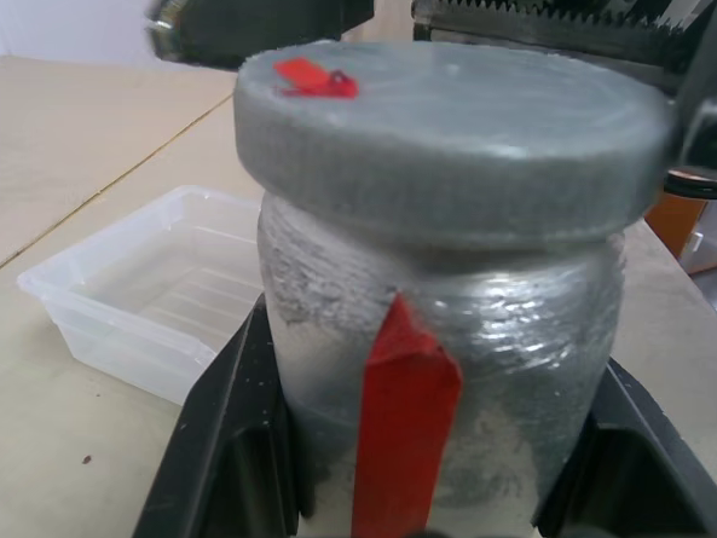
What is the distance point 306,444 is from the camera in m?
0.062

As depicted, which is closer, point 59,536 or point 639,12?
point 639,12

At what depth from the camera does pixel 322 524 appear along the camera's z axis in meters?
0.067

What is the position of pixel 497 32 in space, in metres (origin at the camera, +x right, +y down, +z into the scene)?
(0.027, -0.047, 0.093)

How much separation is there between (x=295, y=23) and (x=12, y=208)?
11.85 inches

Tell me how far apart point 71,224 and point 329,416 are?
11.03 inches

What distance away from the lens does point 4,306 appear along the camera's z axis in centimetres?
21.5

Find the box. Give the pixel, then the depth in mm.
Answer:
(150, 294), 225 mm

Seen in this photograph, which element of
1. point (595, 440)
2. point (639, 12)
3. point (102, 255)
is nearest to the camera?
point (595, 440)

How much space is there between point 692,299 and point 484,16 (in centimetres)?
21.7

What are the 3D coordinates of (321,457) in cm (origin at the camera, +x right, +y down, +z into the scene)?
(-0.5, 2.4, 6.2)

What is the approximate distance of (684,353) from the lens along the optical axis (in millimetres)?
208

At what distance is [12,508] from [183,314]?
0.313ft

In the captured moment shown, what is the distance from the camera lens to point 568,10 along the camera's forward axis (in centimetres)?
8.6

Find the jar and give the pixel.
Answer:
(439, 371)

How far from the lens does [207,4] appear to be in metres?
0.061

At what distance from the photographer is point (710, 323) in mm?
225

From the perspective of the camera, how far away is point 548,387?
0.055 meters

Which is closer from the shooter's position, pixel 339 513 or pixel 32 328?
pixel 339 513
